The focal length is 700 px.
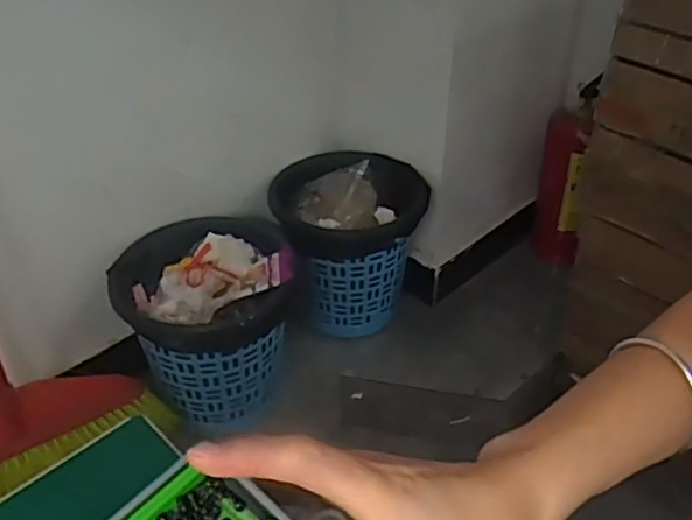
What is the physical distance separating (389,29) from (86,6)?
418mm

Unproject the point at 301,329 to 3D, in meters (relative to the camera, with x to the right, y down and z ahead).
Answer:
(-0.083, 0.129, 1.308)

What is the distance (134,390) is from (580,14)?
2.948 ft

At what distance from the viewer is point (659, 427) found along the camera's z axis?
0.33 meters

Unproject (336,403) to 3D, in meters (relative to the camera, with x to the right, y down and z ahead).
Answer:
(-0.017, 0.260, 1.269)

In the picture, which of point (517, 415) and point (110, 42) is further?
point (517, 415)

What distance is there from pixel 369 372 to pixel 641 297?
47.6cm

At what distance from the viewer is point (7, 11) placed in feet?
3.09

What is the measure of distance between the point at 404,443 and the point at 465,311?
28.1 cm

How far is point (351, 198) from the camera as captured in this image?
1278 millimetres

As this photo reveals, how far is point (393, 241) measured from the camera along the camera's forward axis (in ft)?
3.82

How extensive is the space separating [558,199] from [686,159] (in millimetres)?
514

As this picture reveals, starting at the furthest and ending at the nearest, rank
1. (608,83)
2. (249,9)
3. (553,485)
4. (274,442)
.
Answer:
(249,9), (608,83), (553,485), (274,442)

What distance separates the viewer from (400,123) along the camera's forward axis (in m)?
1.27

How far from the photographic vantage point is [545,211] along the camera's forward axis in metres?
1.48

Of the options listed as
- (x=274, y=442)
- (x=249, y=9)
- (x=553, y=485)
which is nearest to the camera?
(x=274, y=442)

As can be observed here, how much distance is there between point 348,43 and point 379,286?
42.5cm

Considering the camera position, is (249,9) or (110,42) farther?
(249,9)

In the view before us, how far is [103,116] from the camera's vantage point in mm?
1054

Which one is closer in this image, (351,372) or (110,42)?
(110,42)

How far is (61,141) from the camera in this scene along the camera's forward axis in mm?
1098

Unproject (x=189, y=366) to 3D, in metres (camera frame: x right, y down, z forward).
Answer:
(-0.229, 0.156, 1.028)

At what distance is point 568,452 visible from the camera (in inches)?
11.85
